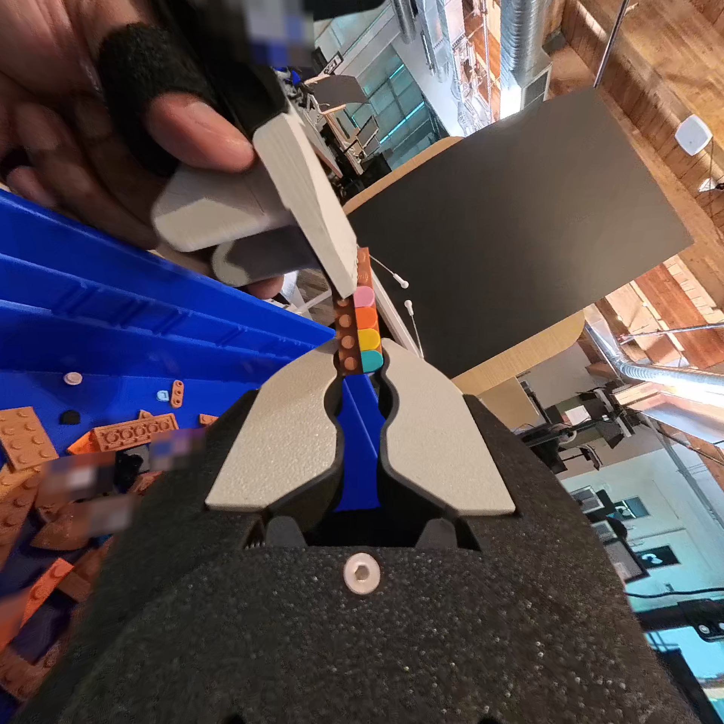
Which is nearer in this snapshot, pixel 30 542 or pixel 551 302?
pixel 30 542

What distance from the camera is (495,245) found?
0.421 metres

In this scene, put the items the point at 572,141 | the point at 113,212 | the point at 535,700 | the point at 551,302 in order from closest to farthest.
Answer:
the point at 535,700
the point at 113,212
the point at 551,302
the point at 572,141

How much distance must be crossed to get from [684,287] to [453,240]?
18.613 feet

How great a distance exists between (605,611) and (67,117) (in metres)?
0.209

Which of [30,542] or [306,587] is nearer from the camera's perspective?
[306,587]

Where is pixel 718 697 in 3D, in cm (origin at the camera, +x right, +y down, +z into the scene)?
(552.1, 520.0, 470.4)

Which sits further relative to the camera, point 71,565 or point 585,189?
point 585,189

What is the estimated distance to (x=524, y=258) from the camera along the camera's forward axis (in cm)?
41.7

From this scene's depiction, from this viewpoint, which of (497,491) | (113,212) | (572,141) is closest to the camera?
(497,491)

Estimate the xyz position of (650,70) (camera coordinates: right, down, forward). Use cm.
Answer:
(230.1, -232.8, 242.5)

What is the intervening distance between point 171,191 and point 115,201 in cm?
4.2

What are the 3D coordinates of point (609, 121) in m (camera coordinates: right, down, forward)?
(0.365, -0.355, 0.448)

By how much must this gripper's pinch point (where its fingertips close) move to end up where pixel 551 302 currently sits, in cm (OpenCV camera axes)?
(25.5, -7.1, 26.4)

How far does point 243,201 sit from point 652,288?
5995mm

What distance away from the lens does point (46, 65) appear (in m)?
0.098

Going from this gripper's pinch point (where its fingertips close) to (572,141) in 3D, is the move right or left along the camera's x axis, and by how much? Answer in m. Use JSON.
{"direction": "right", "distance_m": 0.302}

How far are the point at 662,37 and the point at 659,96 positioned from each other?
388 millimetres

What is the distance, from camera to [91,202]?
118mm

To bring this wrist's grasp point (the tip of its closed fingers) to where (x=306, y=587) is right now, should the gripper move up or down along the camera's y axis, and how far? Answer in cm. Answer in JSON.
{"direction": "down", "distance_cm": 4.4}

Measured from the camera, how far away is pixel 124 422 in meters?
0.199

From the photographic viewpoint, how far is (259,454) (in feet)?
0.243

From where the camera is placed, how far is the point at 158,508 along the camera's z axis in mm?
62

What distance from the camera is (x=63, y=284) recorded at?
13.7cm

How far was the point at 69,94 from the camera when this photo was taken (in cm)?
10.7

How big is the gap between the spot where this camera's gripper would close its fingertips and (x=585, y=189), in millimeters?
486

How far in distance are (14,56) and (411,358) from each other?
0.526 ft
